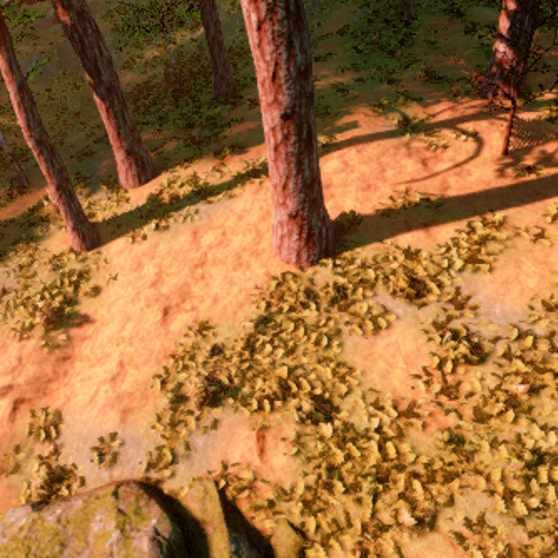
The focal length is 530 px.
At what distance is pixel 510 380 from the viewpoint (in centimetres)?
1075

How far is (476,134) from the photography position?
16935 millimetres

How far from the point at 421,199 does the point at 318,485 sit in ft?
26.5

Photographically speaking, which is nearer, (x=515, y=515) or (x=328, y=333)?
(x=515, y=515)

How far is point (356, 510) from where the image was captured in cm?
947

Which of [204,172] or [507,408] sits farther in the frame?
[204,172]

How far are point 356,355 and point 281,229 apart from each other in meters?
3.51

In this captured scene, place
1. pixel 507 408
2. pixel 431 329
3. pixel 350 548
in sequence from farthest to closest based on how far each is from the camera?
pixel 431 329
pixel 507 408
pixel 350 548

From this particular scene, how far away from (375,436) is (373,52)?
1612 centimetres

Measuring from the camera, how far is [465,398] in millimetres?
10576

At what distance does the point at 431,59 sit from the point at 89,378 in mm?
16527

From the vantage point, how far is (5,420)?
11.6m

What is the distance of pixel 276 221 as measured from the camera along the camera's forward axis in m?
13.2

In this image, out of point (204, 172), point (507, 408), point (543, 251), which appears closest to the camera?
point (507, 408)

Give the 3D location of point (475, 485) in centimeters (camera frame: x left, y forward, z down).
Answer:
(-311, 944, 340)

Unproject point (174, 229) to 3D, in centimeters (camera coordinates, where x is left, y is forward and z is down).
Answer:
(312, 1536, -144)

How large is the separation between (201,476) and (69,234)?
8.96 meters

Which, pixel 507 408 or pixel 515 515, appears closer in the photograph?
pixel 515 515

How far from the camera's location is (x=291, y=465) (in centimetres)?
1006

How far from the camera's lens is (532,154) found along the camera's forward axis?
52.5 ft

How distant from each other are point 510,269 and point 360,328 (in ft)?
11.1

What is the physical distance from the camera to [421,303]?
40.1ft

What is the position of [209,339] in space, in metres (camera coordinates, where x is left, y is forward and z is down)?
(1.69, 12.38, 1.43)
